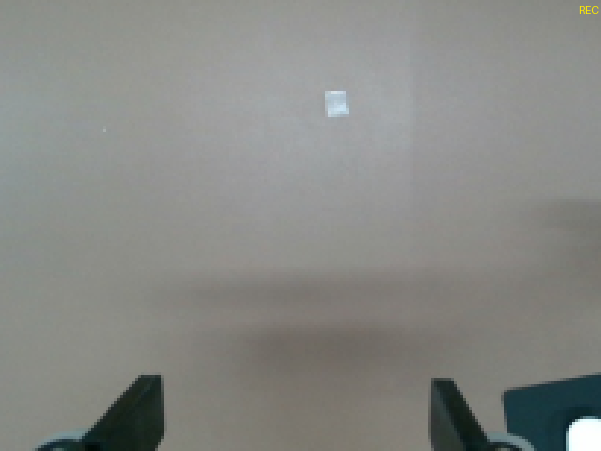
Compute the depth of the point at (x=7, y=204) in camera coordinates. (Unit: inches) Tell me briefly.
22.4 inches.
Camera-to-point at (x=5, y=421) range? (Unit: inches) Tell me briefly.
Around 23.5 inches.
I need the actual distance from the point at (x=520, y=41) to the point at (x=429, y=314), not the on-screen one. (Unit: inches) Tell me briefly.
Just about 13.5 inches.
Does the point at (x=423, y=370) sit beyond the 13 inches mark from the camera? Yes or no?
yes
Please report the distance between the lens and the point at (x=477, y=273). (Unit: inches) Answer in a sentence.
It's roughly 21.4 inches from the lens.
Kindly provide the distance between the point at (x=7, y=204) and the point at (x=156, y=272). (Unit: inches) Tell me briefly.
Roughly 7.8 inches.
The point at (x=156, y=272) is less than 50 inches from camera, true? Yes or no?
yes
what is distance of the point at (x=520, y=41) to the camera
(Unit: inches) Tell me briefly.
20.2 inches.
